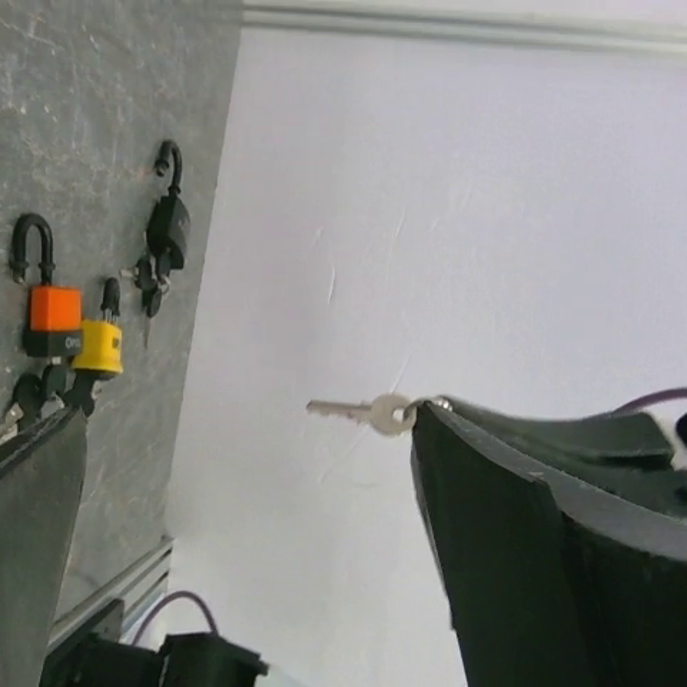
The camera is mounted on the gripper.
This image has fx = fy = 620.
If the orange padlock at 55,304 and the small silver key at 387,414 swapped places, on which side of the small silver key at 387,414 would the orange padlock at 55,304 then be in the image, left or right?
right

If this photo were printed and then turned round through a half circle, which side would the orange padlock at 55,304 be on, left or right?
right

